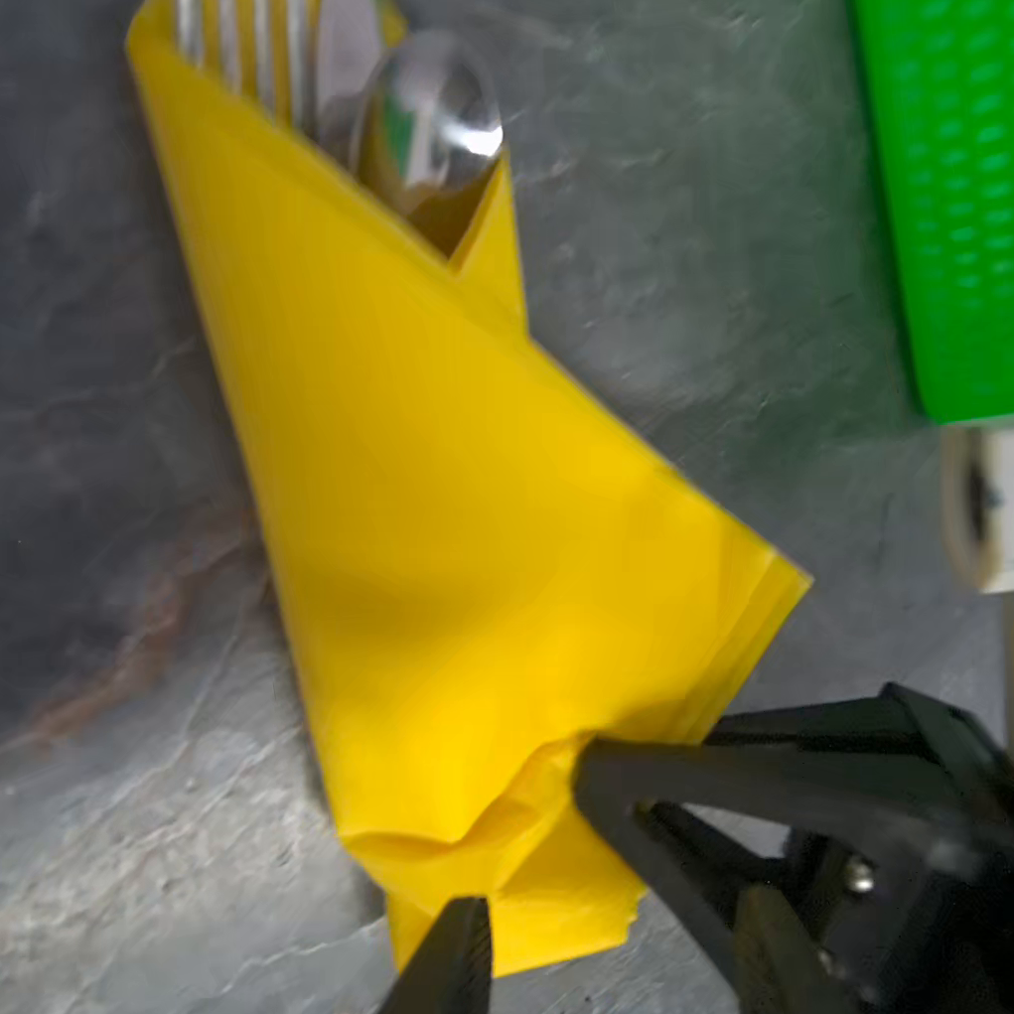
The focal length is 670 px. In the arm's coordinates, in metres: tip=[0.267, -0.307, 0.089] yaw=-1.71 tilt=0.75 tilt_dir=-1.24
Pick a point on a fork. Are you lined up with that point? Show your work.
Fork: at (261, 53)
Spot straight below the gripper: (427, 794)
Offset right in the image: about -0.019 m
Offset up in the image: about 0.127 m
Image right, in the arm's axes = (cos(yaw), sin(yaw)) = (cos(-1.71), sin(-1.71)) = (-0.139, -0.990)
Image up, in the arm's axes = (-sin(yaw), cos(yaw)) = (0.990, -0.139)
Move = offset right * image right + offset up * image up = -0.019 * (-0.139, -0.990) + 0.127 * (0.990, -0.139) = (0.128, 0.001) m
Target = tip + move = (0.267, -0.307) + (0.128, 0.001) = (0.395, -0.306) m
Distance to move = sqrt(0.128^2 + 0.001^2) = 0.128 m
Lined up (within 0.02 m)? 0.128 >= 0.02, so no
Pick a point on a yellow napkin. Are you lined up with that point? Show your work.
Yellow napkin: at (462, 506)
Spot straight below the gripper: (427, 794)
Offset right in the image: about 0.008 m
Offset up in the image: about 0.054 m
Image right, in the arm's axes = (cos(yaw), sin(yaw)) = (cos(-1.71), sin(-1.71)) = (-0.139, -0.990)
Image up, in the arm's axes = (-sin(yaw), cos(yaw)) = (0.990, -0.139)
Move = offset right * image right + offset up * image up = 0.008 * (-0.139, -0.990) + 0.054 * (0.990, -0.139) = (0.052, -0.015) m
Target = tip + move = (0.267, -0.307) + (0.052, -0.015) = (0.319, -0.322) m
Distance to move = sqrt(0.052^2 + (-0.015)^2) = 0.054 m
Lined up (within 0.02 m)? 0.054 >= 0.02, so no
